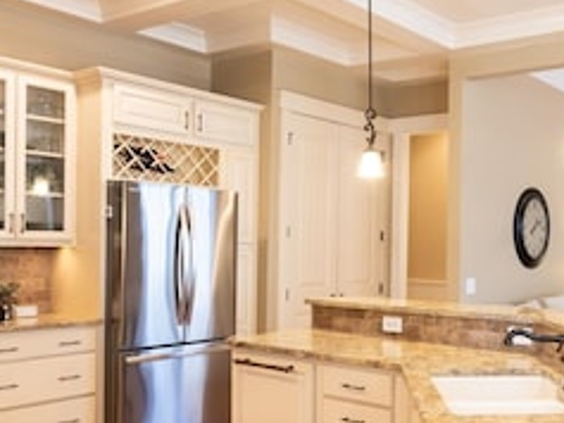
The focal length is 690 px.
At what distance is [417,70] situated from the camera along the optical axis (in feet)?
18.9

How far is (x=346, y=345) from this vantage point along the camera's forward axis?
3.35 m

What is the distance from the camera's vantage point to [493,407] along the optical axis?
2319mm

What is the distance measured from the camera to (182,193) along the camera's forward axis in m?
4.66

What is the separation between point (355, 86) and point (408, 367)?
11.7 feet

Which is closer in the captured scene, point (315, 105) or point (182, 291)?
point (182, 291)

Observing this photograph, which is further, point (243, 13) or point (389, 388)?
point (243, 13)

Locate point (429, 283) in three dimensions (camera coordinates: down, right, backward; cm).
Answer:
(71, 145, -659)

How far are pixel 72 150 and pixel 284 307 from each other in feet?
5.85

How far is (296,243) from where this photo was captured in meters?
5.39

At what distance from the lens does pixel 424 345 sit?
3.25 metres

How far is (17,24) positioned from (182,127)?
1.09 m

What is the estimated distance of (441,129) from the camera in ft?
19.1

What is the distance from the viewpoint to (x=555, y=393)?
7.98 ft

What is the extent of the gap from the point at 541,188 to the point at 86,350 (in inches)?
159

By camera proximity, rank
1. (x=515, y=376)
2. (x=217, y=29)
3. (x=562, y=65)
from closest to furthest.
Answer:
(x=515, y=376)
(x=562, y=65)
(x=217, y=29)

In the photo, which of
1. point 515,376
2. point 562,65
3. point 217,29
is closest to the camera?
point 515,376

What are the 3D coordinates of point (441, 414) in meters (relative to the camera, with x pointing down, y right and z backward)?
(0.64, 0.50, -2.09)

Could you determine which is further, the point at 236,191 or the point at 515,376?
the point at 236,191

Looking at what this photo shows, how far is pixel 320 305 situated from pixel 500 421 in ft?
6.75

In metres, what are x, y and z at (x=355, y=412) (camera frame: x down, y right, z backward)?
(0.89, 0.34, -3.02)

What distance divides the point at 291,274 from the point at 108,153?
158 cm

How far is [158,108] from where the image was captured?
4772 millimetres
